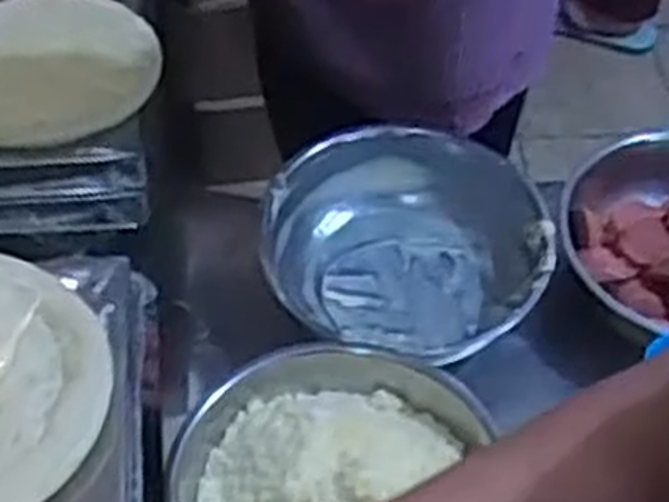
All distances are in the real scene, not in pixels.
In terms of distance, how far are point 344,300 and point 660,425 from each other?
63.1cm

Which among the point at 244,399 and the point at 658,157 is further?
the point at 658,157

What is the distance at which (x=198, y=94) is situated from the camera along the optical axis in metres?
1.827

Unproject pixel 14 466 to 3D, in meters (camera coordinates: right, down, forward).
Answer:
(-0.190, 0.128, 0.674)

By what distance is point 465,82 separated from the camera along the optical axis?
1289 mm

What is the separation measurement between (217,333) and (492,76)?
1.480 ft

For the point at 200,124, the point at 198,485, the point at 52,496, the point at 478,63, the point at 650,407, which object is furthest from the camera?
the point at 200,124

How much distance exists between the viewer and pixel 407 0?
48.07 inches

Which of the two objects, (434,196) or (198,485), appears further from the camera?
(434,196)

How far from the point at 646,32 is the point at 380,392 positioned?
5.345 feet

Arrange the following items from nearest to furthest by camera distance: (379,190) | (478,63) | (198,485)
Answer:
(198,485) < (379,190) < (478,63)

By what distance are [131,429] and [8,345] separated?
0.093 metres

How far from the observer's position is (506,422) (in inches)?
41.29

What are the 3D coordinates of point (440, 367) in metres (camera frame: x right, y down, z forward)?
(0.092, 0.102, 0.989)

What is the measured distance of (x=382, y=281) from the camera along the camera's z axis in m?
1.110

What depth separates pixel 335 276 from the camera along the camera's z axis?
3.634 feet

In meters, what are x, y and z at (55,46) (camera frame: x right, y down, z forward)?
(-0.239, -0.174, 1.008)

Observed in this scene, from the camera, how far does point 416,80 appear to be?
1.291 meters

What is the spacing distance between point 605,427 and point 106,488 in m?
0.337

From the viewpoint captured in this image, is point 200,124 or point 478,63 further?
point 200,124

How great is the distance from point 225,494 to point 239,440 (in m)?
0.048

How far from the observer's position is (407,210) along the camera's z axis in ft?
3.765

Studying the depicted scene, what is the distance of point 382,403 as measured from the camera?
0.964m
